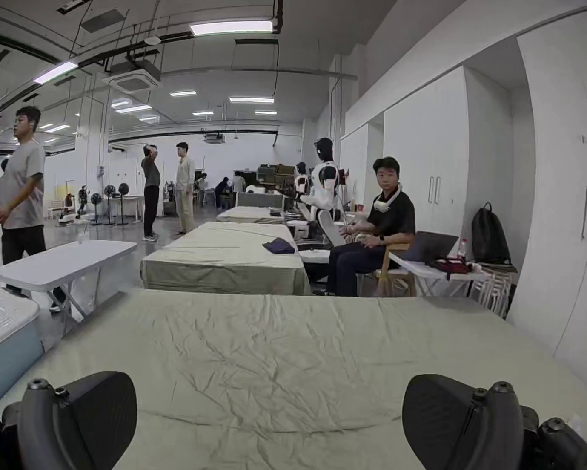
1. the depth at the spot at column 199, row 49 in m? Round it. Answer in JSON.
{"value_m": 5.0}
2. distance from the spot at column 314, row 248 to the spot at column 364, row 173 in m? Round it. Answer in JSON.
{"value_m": 2.1}
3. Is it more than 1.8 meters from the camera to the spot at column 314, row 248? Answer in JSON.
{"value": true}
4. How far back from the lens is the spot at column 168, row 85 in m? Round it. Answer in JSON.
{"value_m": 5.8}
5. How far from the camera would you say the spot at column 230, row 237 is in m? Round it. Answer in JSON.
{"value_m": 2.3}
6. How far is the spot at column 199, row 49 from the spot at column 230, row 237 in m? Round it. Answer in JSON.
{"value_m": 6.0}
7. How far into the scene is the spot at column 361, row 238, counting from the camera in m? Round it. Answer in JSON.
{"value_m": 1.7}
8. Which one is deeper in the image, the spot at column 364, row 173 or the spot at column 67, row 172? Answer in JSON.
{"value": "spot at column 67, row 172"}
